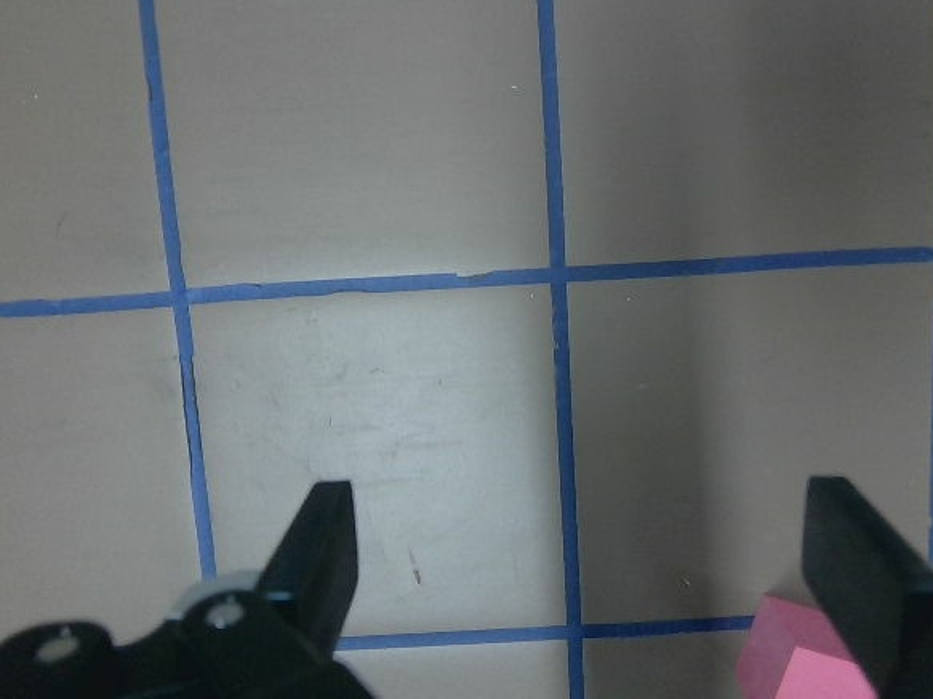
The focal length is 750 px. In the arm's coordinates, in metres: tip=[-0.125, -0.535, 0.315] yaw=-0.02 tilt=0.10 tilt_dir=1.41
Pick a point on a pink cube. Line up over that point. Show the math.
Pink cube: pixel (800, 651)
Going straight down, the gripper lands at: (548, 322)
Error right in the image ~ 0.142 m
Error up in the image ~ -0.186 m
Image right, in the arm's axes = (cos(yaw), sin(yaw)) = (cos(-0.02), sin(-0.02)) = (1.000, -0.020)
Image up, in the arm's axes = (-sin(yaw), cos(yaw)) = (0.020, 1.000)
Move = error right * image right + error up * image up = 0.142 * (1.000, -0.020) + (-0.186) * (0.020, 1.000) = (0.138, -0.189) m
New position = tip + move = (-0.125, -0.535) + (0.138, -0.189) = (0.013, -0.724) m
Length of the move = sqrt(0.138**2 + (-0.189)**2) = 0.234 m
Lined up already (within 0.02 m)? 0.234 >= 0.02, so no
